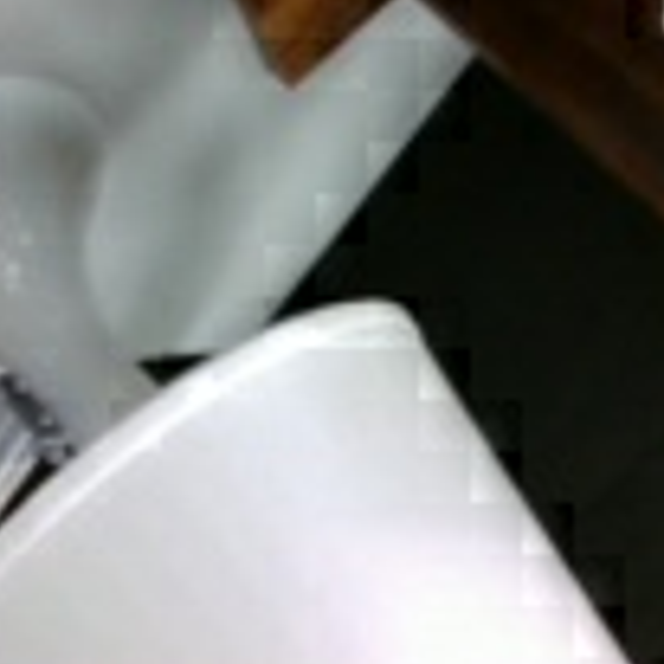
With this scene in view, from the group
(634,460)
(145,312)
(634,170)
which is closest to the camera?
(634,170)

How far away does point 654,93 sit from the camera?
0.40 meters

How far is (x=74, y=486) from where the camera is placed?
0.24 meters

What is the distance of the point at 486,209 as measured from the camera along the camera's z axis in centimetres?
66.7

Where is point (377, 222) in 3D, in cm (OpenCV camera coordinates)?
(3.3, -7.9, 70.7)

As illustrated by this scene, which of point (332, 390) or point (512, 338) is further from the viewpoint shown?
point (512, 338)

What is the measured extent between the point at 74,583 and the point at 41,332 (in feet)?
0.44

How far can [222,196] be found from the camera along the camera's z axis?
0.49 meters

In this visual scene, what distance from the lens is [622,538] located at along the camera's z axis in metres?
0.65

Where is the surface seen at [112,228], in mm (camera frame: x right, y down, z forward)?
(-99, -47, 451)

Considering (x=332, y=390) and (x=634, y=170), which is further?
(x=634, y=170)

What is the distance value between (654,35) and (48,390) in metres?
0.28

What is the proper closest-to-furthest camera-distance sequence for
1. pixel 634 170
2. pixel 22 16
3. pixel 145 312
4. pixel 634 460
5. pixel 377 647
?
pixel 377 647
pixel 22 16
pixel 634 170
pixel 145 312
pixel 634 460

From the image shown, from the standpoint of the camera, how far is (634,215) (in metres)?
0.62

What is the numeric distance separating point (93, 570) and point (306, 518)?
52 millimetres

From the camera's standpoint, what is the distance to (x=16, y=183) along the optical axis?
13.99 inches

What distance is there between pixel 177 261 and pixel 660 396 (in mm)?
327

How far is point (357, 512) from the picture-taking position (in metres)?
0.24

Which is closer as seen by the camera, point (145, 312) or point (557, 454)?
point (145, 312)

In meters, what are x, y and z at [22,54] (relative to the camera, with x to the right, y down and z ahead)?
(-0.104, -0.093, 0.341)

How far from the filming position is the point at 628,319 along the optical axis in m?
0.63

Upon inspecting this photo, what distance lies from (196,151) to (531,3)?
161 mm

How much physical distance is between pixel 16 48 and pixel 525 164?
39.5cm
